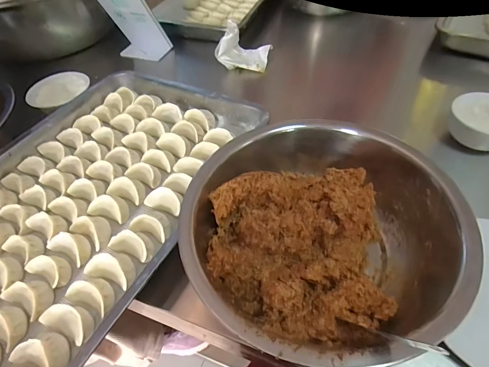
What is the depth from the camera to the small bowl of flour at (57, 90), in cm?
61.4
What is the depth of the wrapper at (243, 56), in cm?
66.7
